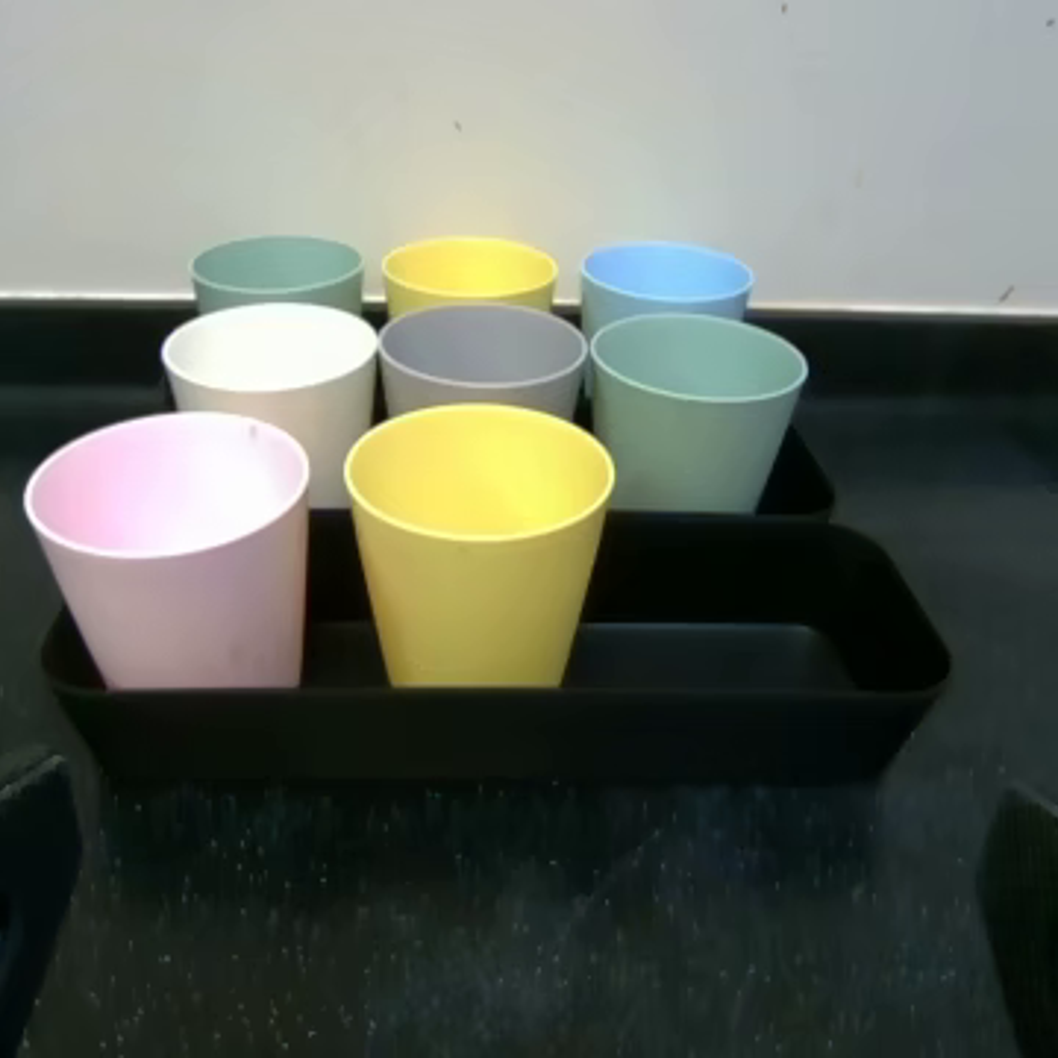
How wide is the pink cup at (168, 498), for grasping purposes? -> 6.9 cm
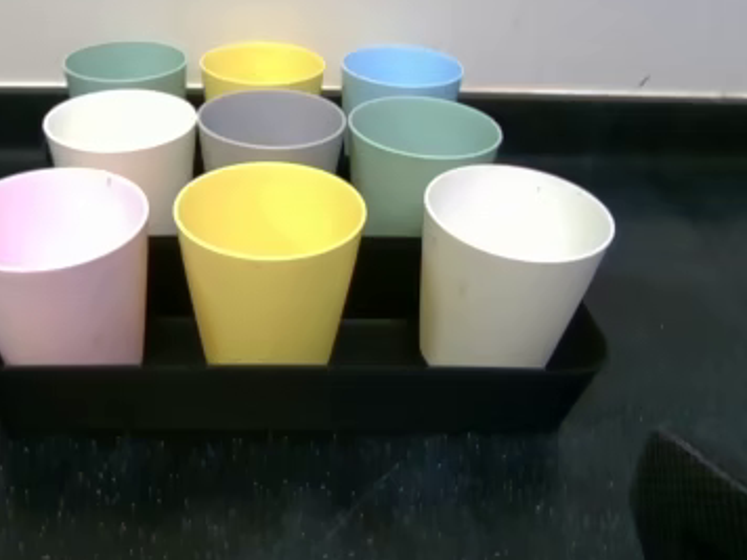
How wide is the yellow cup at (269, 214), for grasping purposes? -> 6.6 cm
